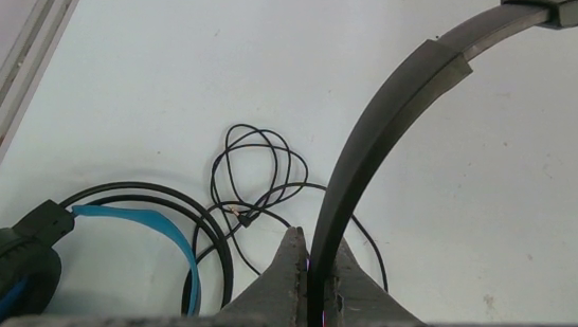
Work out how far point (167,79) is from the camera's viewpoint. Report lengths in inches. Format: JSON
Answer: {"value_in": 20.5}
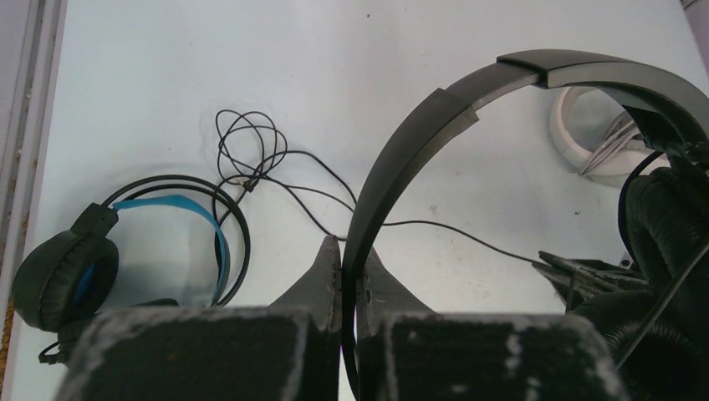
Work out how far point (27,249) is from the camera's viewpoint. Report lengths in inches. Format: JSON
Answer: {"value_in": 16.7}
